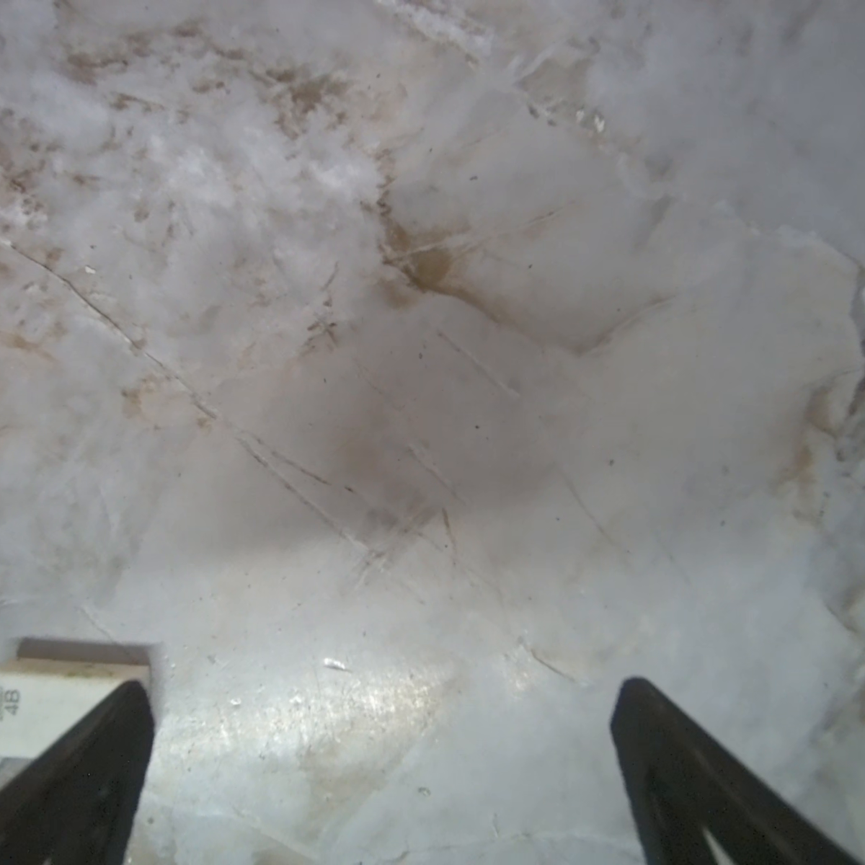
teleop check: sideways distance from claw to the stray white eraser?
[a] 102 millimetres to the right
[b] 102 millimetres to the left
[b] 102 millimetres to the left
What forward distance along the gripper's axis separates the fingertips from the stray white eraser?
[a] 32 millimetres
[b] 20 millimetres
[a] 32 millimetres
